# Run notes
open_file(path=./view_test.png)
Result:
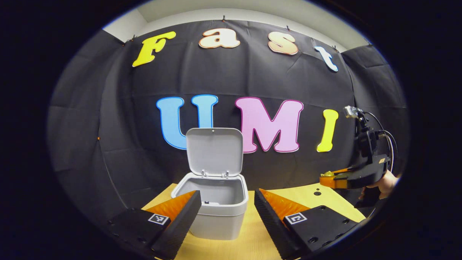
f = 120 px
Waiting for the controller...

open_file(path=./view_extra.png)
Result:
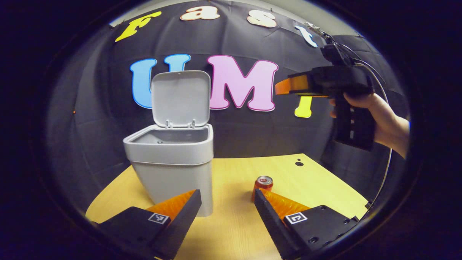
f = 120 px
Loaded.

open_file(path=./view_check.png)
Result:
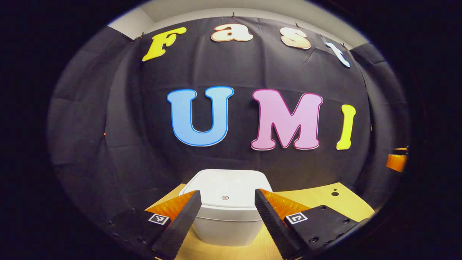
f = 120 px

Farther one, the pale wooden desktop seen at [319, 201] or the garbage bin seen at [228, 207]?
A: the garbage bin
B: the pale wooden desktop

B

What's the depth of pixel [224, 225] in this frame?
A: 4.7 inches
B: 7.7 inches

B

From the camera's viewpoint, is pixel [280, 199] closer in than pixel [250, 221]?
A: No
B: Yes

B

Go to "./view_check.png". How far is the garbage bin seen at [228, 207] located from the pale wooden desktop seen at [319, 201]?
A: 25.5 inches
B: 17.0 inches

A

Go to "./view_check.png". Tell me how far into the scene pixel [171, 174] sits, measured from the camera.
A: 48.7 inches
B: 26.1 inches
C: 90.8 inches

B

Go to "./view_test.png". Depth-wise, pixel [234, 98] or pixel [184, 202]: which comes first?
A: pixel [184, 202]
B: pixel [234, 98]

A

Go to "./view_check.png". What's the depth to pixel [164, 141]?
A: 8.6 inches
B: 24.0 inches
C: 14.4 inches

B

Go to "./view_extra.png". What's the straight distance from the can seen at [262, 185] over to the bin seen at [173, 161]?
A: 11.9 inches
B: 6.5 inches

A

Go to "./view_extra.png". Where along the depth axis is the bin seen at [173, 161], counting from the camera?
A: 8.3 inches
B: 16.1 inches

A

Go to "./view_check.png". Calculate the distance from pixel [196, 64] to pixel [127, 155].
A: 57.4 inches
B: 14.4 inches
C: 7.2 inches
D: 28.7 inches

D

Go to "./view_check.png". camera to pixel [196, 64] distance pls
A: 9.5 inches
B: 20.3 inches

B

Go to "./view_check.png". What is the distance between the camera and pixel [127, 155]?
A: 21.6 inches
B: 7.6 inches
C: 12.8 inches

A

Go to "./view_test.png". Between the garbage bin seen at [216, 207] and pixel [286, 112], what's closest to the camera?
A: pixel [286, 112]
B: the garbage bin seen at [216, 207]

B

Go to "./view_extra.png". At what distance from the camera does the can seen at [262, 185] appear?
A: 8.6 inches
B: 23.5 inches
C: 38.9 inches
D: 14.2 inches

D

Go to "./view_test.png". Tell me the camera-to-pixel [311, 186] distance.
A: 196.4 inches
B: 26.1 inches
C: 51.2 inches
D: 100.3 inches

B

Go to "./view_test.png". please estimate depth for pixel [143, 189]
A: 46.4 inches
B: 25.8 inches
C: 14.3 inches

B

